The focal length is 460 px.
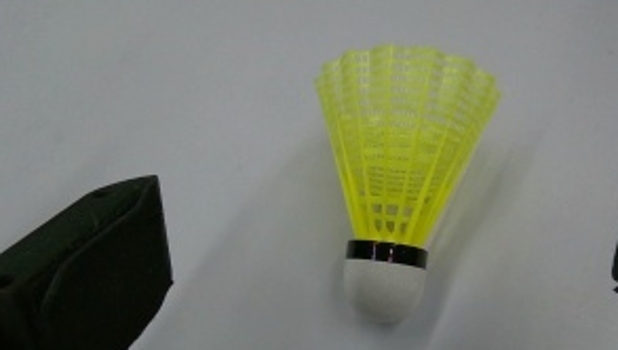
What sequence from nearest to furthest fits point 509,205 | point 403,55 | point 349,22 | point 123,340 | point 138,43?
point 123,340 < point 403,55 < point 509,205 < point 349,22 < point 138,43

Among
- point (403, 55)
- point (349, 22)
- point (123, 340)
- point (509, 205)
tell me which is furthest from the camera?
point (349, 22)

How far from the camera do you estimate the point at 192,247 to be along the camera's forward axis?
182 millimetres

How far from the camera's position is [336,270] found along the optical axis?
0.16 m

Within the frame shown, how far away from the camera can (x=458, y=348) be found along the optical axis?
0.14 metres

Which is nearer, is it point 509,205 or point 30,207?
point 509,205

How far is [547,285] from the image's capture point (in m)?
0.14

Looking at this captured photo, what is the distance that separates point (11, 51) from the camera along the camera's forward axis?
278 mm

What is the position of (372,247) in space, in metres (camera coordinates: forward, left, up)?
(0.138, -0.020, -0.022)

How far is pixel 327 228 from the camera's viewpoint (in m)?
0.17

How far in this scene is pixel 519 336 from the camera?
5.46 inches

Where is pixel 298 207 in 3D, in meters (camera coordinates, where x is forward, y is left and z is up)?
(0.183, 0.004, -0.013)

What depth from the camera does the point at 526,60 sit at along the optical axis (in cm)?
20.2

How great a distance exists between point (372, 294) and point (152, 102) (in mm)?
153

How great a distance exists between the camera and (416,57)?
0.445ft

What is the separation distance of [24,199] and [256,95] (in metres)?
0.11

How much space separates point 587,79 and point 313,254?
0.14 meters

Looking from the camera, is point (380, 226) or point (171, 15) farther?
point (171, 15)

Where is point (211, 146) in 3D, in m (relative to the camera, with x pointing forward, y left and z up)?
(0.209, 0.042, 0.012)

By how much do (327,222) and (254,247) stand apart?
30mm

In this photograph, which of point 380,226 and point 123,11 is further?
point 123,11

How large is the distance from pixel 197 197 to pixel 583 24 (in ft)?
0.64

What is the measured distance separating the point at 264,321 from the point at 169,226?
0.06 m
